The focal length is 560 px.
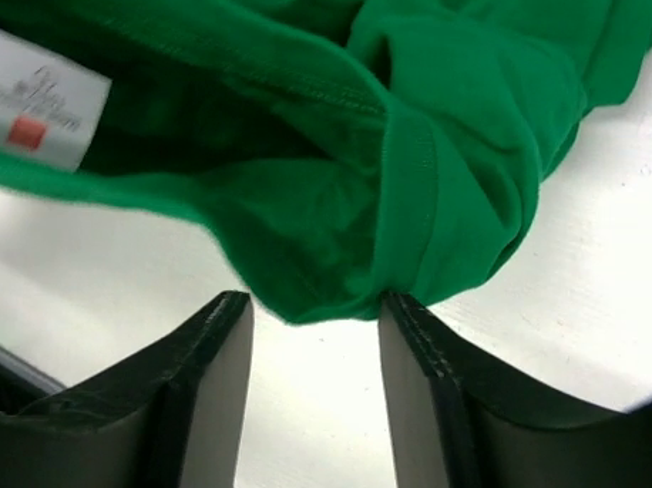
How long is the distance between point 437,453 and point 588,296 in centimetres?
21.3

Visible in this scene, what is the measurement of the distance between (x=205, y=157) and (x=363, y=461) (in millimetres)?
202

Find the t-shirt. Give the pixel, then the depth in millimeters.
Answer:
(461, 44), 188 millimeters

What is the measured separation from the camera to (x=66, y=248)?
38.2 cm

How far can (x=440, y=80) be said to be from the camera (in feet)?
0.597

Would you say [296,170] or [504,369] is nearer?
[504,369]

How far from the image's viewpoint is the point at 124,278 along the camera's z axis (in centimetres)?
36.6

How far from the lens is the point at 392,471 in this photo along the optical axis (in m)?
0.312

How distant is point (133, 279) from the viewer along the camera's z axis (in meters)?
0.363

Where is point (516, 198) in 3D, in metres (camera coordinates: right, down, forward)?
(0.057, -0.014, 0.170)

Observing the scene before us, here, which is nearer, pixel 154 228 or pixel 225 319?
pixel 225 319

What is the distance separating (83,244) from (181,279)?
0.083 metres

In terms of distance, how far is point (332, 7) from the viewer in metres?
0.233

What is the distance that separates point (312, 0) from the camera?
231 millimetres

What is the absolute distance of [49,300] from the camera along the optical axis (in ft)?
1.306

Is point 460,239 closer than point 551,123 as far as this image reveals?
Yes

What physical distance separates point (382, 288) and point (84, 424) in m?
0.092

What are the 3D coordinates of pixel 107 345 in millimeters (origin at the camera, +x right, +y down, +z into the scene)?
(-150, 69, 382)
